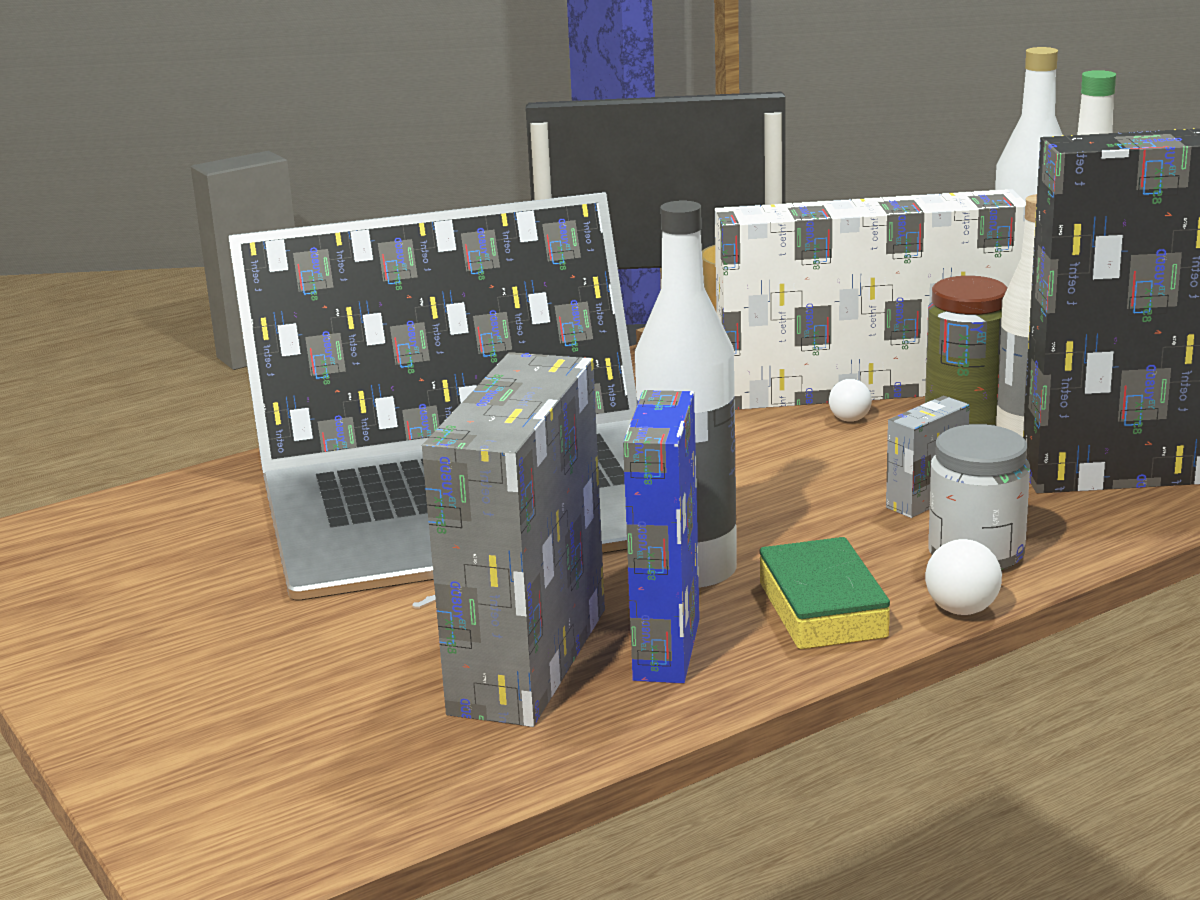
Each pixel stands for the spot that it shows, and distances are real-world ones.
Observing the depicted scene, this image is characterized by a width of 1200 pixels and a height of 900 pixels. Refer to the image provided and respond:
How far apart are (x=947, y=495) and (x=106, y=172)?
12.732 ft

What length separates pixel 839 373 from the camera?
1773 mm

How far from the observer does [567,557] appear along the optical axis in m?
1.328

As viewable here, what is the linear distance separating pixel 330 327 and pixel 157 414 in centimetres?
250.1

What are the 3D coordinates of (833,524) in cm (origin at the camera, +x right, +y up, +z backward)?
(19.6, -6.2, -155.1)

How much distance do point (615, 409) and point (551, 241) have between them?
6.64 inches

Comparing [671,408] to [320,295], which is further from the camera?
[320,295]

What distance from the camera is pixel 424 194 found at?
493.4cm

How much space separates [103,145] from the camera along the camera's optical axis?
4872 millimetres

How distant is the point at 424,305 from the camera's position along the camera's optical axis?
5.599 feet

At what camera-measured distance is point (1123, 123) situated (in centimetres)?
487.0

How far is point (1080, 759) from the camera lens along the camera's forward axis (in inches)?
107.34

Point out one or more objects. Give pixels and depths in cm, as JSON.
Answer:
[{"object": "box", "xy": [515, 535], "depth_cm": 122.6}, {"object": "ball", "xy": [963, 577], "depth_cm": 137.2}]

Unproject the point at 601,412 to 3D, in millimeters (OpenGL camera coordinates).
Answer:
(1, 35, -1734)

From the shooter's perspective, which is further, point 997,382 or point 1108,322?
point 997,382

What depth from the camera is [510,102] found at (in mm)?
4834

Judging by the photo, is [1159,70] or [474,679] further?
[1159,70]

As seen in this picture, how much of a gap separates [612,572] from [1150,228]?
20.30 inches
